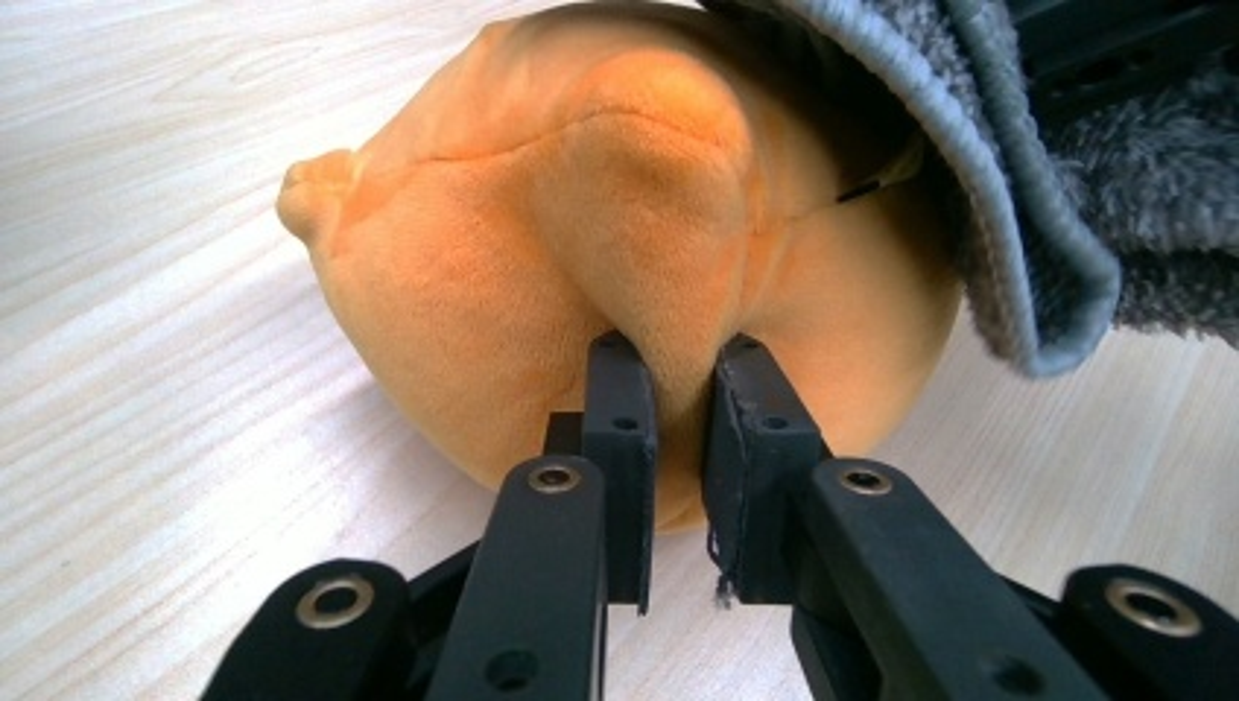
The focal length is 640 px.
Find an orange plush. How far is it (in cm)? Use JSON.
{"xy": [600, 182], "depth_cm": 8.8}
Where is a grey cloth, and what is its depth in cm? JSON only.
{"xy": [1094, 208], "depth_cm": 11.3}
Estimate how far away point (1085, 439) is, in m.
0.211
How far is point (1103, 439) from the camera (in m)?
0.212
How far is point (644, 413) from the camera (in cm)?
8.2
